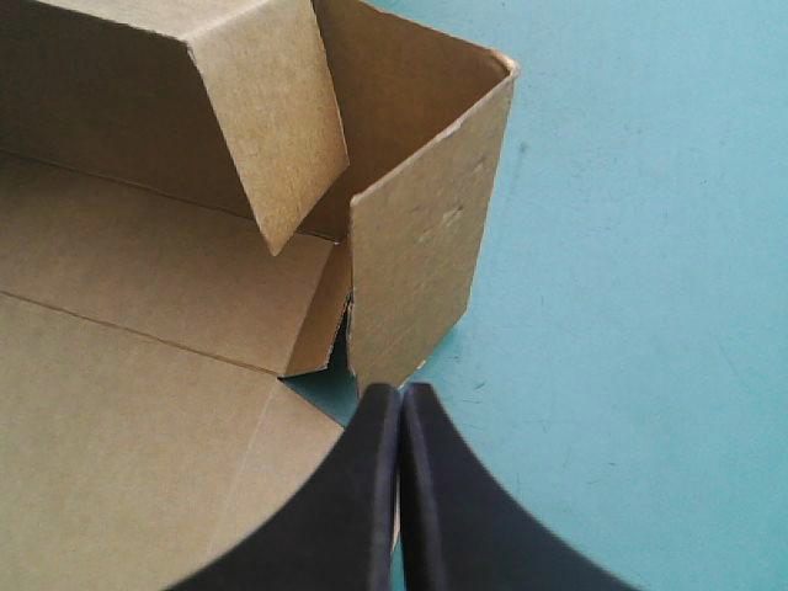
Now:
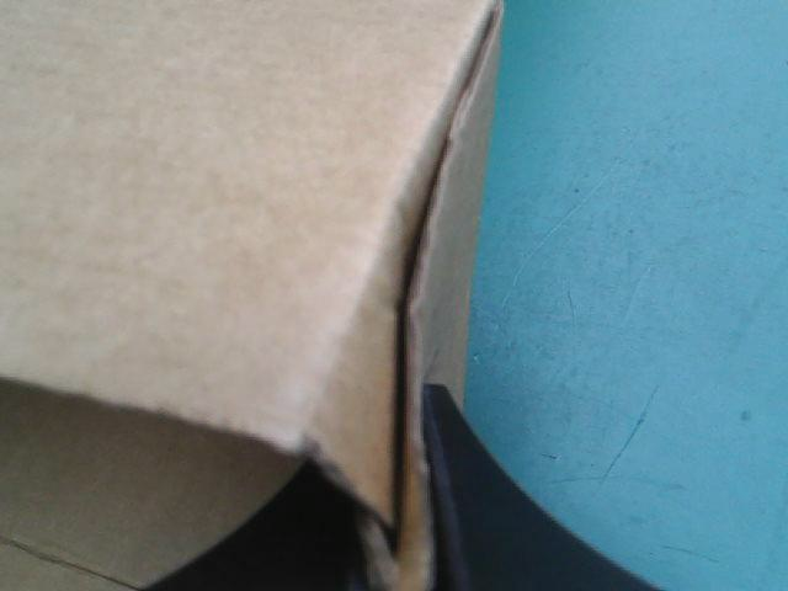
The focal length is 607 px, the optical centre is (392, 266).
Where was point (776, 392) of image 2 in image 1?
[506, 165]
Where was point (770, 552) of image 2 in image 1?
[505, 232]
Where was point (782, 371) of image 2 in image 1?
[508, 155]
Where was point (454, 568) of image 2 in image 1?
on the gripper
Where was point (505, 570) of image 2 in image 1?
on the gripper
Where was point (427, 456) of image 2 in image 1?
on the gripper
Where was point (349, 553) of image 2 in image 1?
on the gripper
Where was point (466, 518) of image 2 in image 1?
on the gripper
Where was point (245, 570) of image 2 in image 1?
on the gripper
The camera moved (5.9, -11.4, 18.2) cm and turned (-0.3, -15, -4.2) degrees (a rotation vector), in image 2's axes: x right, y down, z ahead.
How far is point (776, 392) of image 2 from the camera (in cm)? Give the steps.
In image 1: (506, 165)
Lens distortion: small
Without the rotation = (506, 165) rotated by (0.3, 15, 4.2) degrees = (692, 168)
Parallax in y = 168 − 392 = -224 px
Pixels from centre = 168 − 266 = -98 px
Depth = (focal length × move down − pixels from centre × move ahead) ÷ parallax = (607 × (-11.4) − (-98) × 18.2) ÷ (-224) = (-6919.8 − (-1783.6)) ÷ (-224) = -5136.2 ÷ (-224) = 22.9 cm
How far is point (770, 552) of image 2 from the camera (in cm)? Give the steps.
In image 1: (505, 232)
Lens distortion: small
Without the rotation = (505, 232) rotated by (0.3, 15, 4.2) degrees = (685, 241)
Parallax in y = 241 − 552 = -311 px
Pixels from centre = 241 − 266 = -25 px
Depth = (focal length × move down − pixels from centre × move ahead) ÷ parallax = (607 × (-11.4) − (-25) × 18.2) ÷ (-311) = (-6919.8 − (-455)) ÷ (-311) = -6464.8 ÷ (-311) = 20.8 cm
